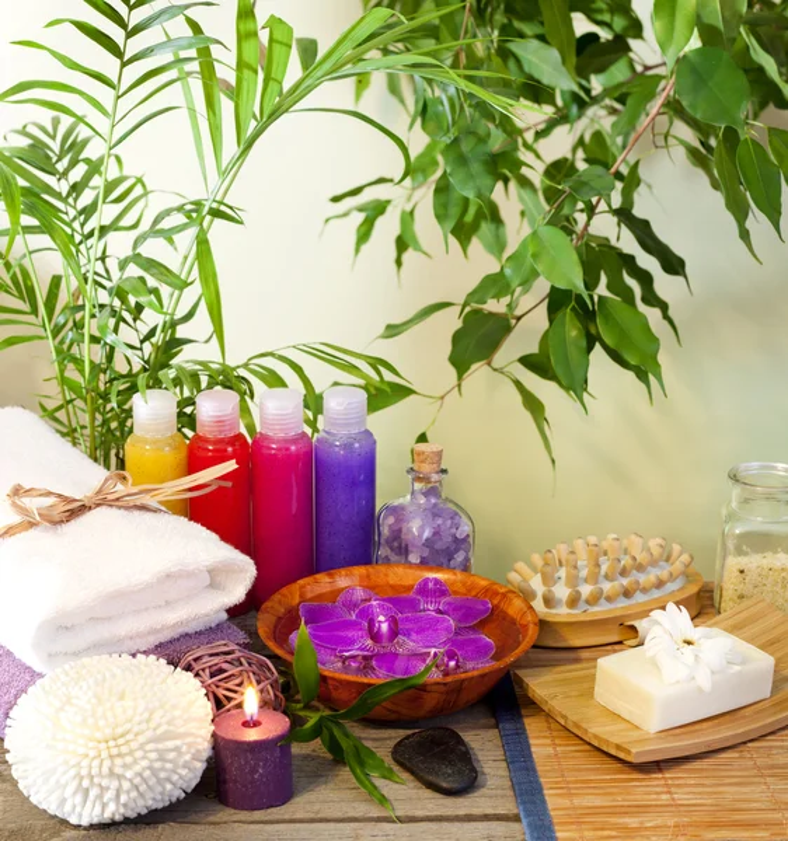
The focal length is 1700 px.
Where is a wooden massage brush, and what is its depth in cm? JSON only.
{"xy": [605, 578], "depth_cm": 102.0}
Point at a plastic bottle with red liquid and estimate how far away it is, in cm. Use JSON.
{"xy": [237, 492], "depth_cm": 102.4}
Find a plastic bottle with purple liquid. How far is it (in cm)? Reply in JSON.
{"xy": [344, 482], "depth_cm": 102.1}
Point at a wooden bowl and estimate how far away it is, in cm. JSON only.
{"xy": [403, 580], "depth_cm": 99.7}
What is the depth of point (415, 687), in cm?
86.9
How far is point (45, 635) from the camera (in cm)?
86.8
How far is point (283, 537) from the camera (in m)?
1.028
